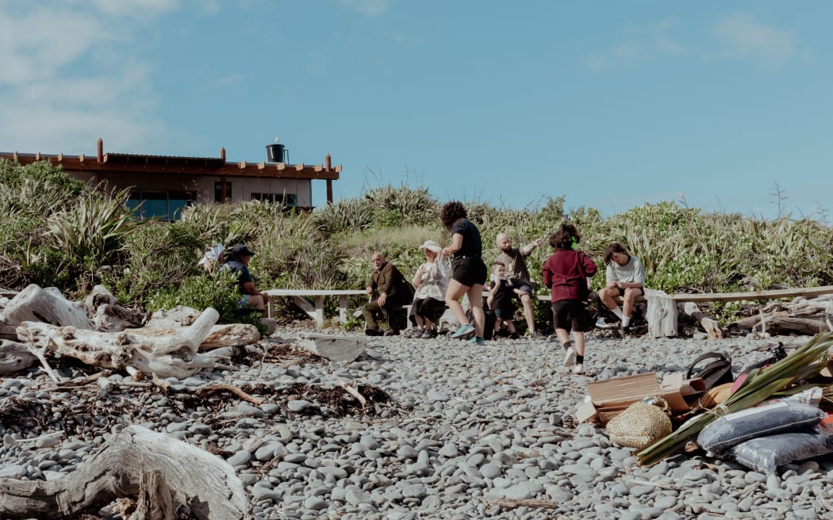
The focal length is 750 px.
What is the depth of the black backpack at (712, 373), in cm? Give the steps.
Opposite edges: (686, 372), (733, 372)
Physical size ≈ 31.6 cm
Size in the image = 733 - 686 = 47 px
Distance from the camera = focal length * physical size / size in the image = 750 * 31.6 / 47 = 504.3 cm
